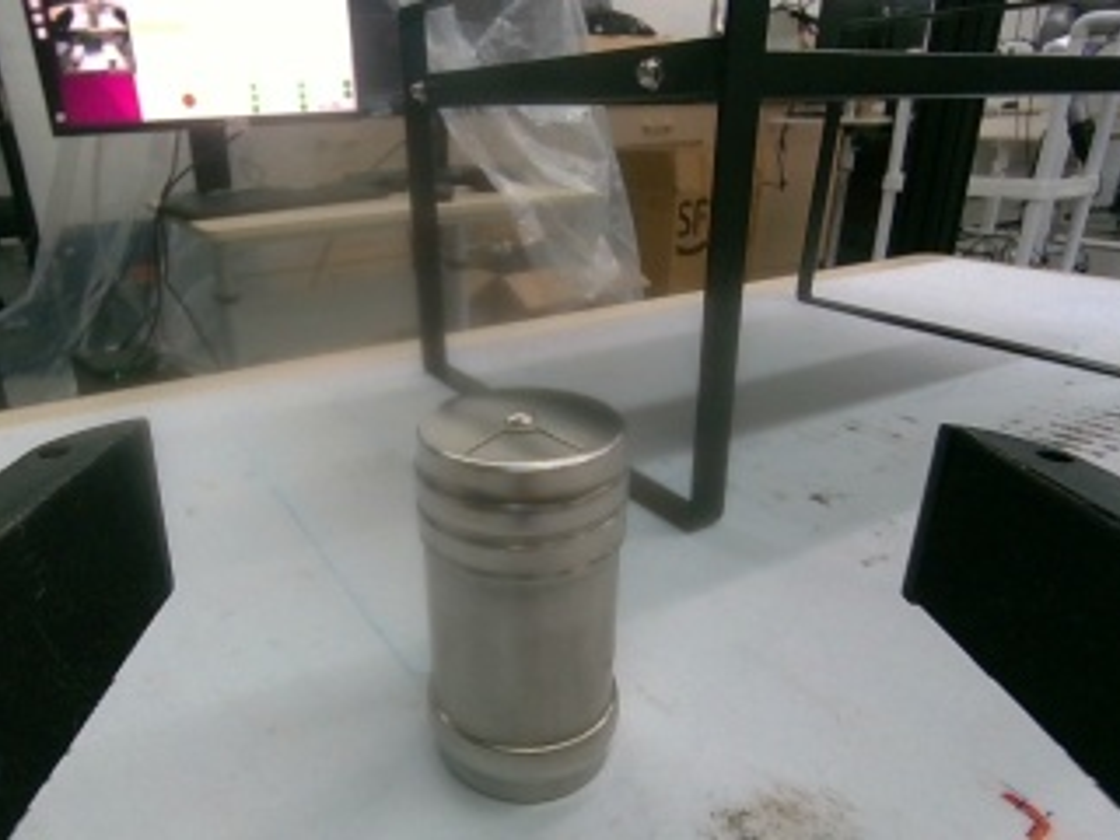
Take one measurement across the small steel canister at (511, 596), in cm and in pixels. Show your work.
Physical span ~ 3.7 cm
Edge pixels: (428, 596), (614, 596)
Apparent span = 614 - 428 = 186 px
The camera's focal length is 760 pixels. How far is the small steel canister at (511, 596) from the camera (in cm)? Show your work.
Distance = focal length * physical span / apparent span = 760 * 3.7 / 186 = 15.1 cm
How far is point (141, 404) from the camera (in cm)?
39.2
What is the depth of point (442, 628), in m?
0.16
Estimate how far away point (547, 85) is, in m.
0.27
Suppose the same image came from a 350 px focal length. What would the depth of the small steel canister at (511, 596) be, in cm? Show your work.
Distance = focal length * physical span / apparent span = 350 * 3.7 / 186 = 7.0 cm
